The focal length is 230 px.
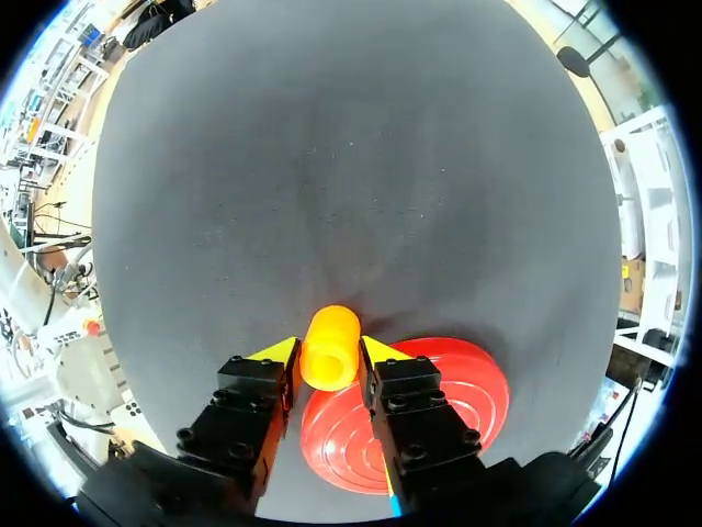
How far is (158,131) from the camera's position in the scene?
149 millimetres

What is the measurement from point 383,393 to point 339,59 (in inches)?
8.39

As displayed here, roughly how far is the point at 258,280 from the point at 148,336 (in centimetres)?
14.2

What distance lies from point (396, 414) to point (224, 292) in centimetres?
13.3

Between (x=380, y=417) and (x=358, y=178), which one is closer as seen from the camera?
(x=380, y=417)

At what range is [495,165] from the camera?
12.8 cm

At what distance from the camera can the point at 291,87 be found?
0.453ft

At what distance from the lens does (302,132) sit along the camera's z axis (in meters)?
0.139

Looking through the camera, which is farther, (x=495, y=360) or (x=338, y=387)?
(x=495, y=360)

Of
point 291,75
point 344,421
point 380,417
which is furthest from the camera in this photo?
point 291,75

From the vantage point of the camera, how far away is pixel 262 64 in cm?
13.9

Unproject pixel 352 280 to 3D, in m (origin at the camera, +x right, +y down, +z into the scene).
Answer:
(0.009, 0.014, 0.139)

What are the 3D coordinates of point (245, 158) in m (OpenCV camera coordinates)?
(-0.064, -0.068, 0.142)

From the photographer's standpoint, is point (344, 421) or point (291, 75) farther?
point (291, 75)

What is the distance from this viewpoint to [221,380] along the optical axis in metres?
0.067

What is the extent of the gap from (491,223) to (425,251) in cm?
5.4

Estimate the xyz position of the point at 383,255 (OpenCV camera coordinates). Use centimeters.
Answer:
(2.7, -0.1, 13.7)

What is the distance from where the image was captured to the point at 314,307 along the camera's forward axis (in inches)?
5.57

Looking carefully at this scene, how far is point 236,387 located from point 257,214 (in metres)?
0.107

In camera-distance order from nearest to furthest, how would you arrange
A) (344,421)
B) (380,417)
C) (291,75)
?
(380,417)
(344,421)
(291,75)

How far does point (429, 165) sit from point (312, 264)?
0.098 meters

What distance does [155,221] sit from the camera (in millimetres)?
150

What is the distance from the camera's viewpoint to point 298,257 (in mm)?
141
